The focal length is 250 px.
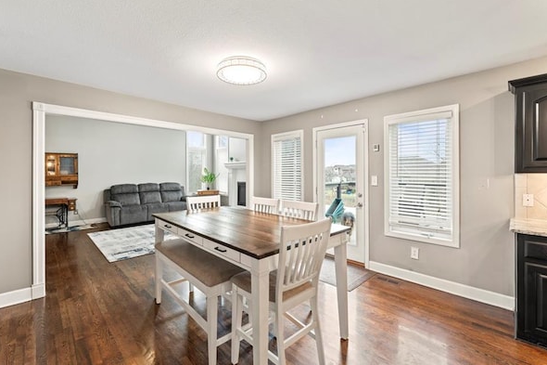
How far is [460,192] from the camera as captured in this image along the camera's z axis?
9.33 feet

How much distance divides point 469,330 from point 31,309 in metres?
4.16

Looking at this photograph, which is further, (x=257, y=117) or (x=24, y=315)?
(x=257, y=117)

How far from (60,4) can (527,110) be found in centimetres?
368

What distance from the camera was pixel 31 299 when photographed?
8.90ft

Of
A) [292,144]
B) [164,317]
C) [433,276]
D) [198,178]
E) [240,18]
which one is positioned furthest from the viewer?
[198,178]

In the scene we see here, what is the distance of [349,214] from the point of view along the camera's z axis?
3883mm

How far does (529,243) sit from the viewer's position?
204 cm

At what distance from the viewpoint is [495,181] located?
263cm

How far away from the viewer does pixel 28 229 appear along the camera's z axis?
2739 mm

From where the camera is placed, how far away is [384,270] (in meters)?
3.44

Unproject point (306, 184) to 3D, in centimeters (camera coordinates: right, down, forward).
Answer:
(58, 3, 444)

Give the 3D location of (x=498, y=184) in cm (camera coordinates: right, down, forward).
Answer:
(232, 2, 262)

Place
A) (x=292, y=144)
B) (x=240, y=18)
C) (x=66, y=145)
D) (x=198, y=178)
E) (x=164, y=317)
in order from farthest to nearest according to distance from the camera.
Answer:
(x=198, y=178), (x=66, y=145), (x=292, y=144), (x=164, y=317), (x=240, y=18)

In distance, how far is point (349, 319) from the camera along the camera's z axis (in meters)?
2.40

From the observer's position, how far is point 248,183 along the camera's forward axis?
5.10 meters

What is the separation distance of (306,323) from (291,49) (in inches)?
97.3

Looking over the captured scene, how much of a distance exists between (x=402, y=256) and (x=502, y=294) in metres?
0.97

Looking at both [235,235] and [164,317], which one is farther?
[164,317]

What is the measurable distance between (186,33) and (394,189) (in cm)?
299

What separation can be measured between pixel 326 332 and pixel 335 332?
0.23ft

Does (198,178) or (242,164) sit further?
(198,178)

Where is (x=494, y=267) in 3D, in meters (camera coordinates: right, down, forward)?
(2.29, 0.87, 2.65)
